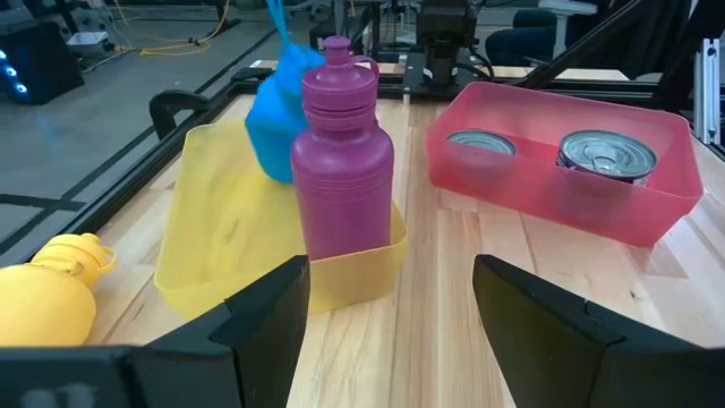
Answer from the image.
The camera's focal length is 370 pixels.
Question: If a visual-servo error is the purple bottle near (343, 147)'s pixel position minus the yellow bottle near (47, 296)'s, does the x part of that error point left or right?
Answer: right

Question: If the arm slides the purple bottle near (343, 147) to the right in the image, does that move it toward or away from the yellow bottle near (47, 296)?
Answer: away from

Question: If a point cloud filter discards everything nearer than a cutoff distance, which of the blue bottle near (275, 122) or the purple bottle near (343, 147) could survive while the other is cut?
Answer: the blue bottle

